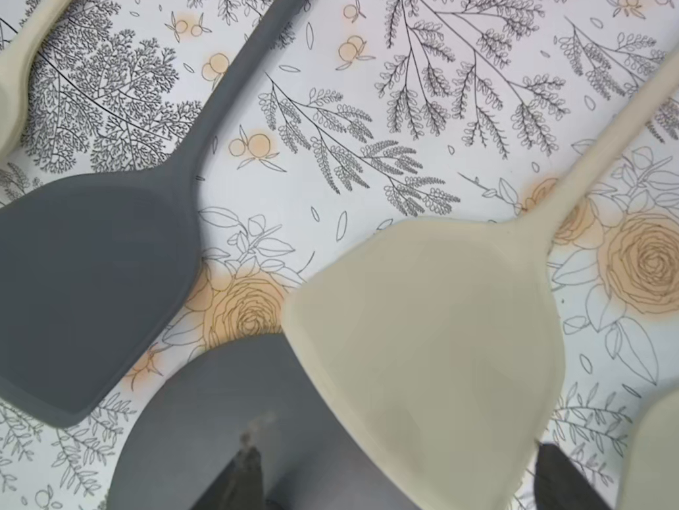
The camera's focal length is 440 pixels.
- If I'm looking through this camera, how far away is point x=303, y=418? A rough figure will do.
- Point x=303, y=418 sits about 7 inches away.
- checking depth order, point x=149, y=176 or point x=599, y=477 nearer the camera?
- It looks like point x=599, y=477 is nearer.
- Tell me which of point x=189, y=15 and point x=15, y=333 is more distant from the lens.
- Point x=189, y=15, it's more distant.
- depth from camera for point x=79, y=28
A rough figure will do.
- It's 10 inches away.
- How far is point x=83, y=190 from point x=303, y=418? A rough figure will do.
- I get 5 inches.
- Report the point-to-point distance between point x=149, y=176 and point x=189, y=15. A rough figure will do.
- Straight line: 3 inches.
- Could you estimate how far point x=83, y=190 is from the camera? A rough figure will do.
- About 8 inches.
